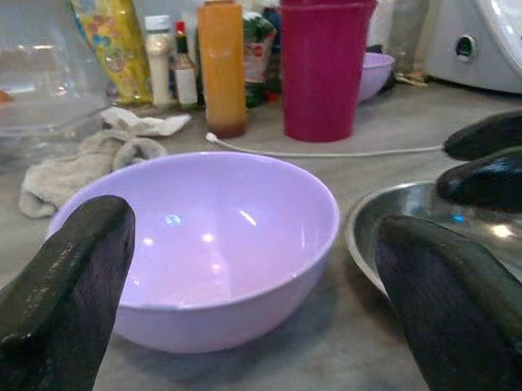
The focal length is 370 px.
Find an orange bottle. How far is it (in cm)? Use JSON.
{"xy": [220, 15], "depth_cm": 40.9}
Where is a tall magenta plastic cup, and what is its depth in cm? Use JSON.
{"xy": [322, 35], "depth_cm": 38.8}
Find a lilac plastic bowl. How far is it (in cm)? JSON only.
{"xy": [237, 230], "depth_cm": 25.0}
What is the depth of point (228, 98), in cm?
44.7
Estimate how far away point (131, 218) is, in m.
0.099
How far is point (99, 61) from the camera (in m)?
0.568
